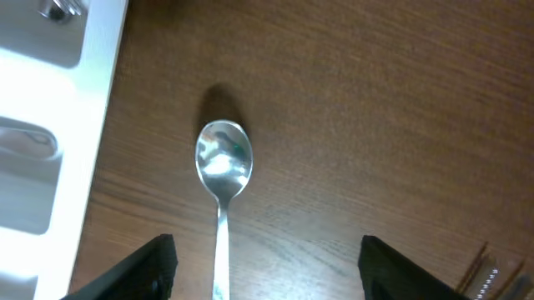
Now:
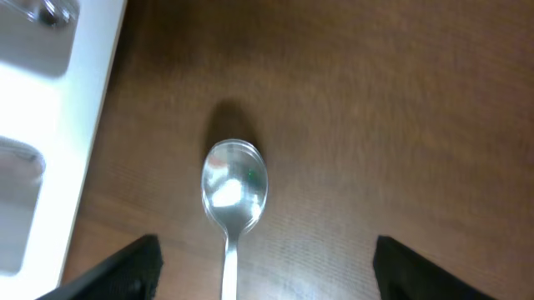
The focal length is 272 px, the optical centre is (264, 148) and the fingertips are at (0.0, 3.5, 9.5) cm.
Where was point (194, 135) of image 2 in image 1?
[188, 115]
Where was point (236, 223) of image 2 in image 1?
[226, 192]
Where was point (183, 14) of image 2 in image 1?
[176, 8]
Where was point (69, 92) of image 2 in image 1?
[84, 77]
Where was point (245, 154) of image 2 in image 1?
[232, 131]
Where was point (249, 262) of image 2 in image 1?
[238, 226]
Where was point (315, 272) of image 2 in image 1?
[296, 234]
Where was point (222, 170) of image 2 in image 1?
[213, 145]
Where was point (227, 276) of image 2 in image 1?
[219, 238]
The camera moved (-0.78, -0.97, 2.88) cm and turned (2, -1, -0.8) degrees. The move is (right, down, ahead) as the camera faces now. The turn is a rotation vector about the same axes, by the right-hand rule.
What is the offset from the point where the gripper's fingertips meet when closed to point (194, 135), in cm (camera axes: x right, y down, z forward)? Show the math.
Same point in image 1: (188, 115)
Lens distortion: small
With the camera's turn undone = (188, 115) rotated by (-2, 1, 0.8) degrees = (194, 124)
Disparity in y = 124 - 135 = -11 px
Pixels from centre = 124 - 148 = -24 px
Depth = (focal length * move down - pixels from centre * move ahead) / disparity = (272 * (-0.97) - (-24) * 2.88) / (-11) = (-263.84 - (-69.12)) / (-11) = -194.72 / (-11) = 17.7 cm
Right of the camera = (x - centre x) * depth / focal length = (194 - 264) * 17.7 / 272 = -4.6 cm
Down from the camera = (y - centre y) * depth / focal length = (135 - 148) * 17.7 / 272 = -0.8 cm
Offset = (right, down, depth) - fingertips = (-4.6, -0.8, 17.7) - (0.0, 3.5, 9.5) = (-4.6, -4.3, 8.2) cm
Would closing now pinch that exact spot? no
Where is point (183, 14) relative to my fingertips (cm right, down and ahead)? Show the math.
Same point in image 1: (176, 8)
Lens distortion: small
With the camera's turn undone = (176, 8) rotated by (-2, 1, 0.8) degrees = (185, 19)
Disparity in y = 19 - 14 = 5 px, too small to triangulate
Estimated depth: about 16.8 cm
Right of the camera = (x - centre x) * depth / focal length = (183 - 264) * 16.8 / 272 = -5.0 cm
Down from the camera = (y - centre y) * depth / focal length = (14 - 148) * 16.8 / 272 = -8.3 cm
Offset = (right, down, depth) - fingertips = (-5.0, -8.3, 16.8) - (0.0, 3.5, 9.5) = (-5.0, -11.8, 7.3) cm
Would closing now pinch that exact spot? no
